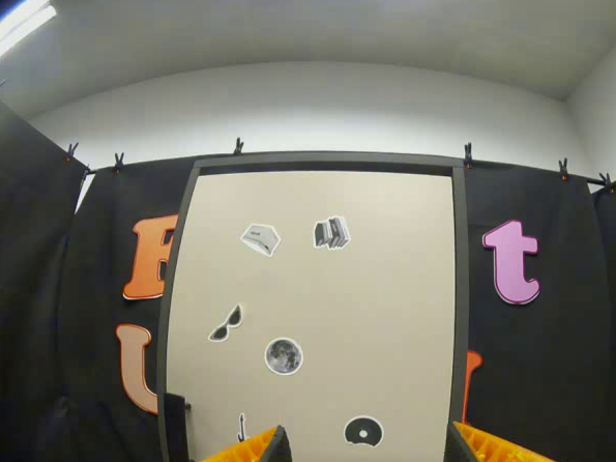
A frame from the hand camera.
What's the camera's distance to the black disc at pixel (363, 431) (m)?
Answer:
Maybe 0.243 meters.
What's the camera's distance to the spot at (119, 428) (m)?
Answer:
Maybe 0.722 meters.
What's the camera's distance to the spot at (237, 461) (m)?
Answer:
Maybe 0.089 meters.
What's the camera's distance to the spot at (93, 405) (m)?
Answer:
Maybe 0.753 meters.
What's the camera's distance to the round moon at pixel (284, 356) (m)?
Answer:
Maybe 0.286 meters.
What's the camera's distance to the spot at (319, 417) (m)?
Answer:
Maybe 0.257 meters.
